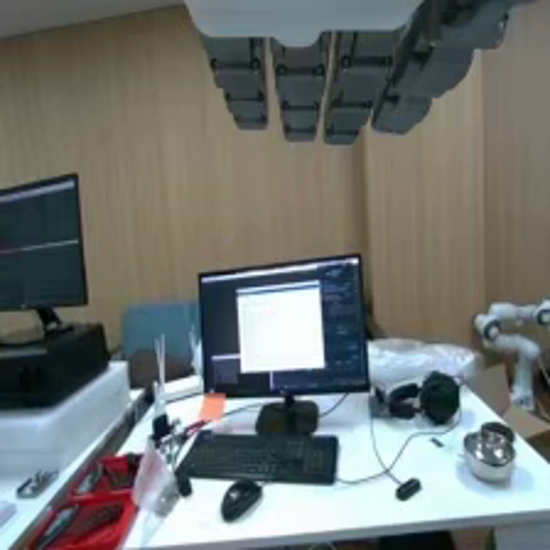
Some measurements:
The distance from the camera to the surface at (502, 276) is 2.75 m.
The real-world distance between the surface at (322, 426) and the surface at (521, 170) is approximately 2.63 m.
The surface at (141, 205) is at a depth of 2.80 m.
Looking through the camera, the surface at (322, 426) is about 1.07 m away.
In camera coordinates, the surface at (322, 313) has a depth of 1.07 m.
As for the surface at (428, 197) and the surface at (335, 470), the farther away is the surface at (428, 197).
Along the camera's viewing axis, the surface at (521, 170) is 2.69 m out.
distance from the surface at (502, 276) to the surface at (335, 470) is roughly 2.56 m
